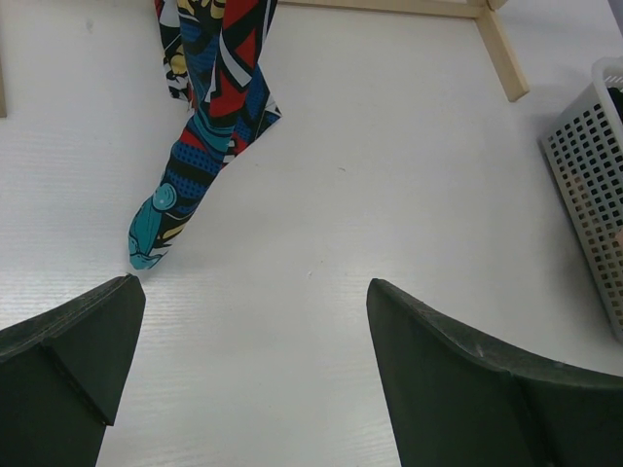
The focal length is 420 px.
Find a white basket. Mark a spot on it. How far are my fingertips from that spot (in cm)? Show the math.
Where the fingertips would meet: at (253, 285), depth ≈ 14.9 cm
White basket: at (603, 184), depth ≈ 46.4 cm
Forward = object depth − fingertip depth = 46.4 − 14.9 = 31.5 cm
Right of the fingertips ≈ 37.8 cm
Down from the fingertips ≈ -7.6 cm
Distance = √(forward² + right² + down²) = √(31.5² + 37.8² + (-7.6)²) = 49.8 cm
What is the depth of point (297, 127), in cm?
42.3
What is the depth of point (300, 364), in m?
0.351
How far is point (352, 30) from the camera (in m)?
0.493
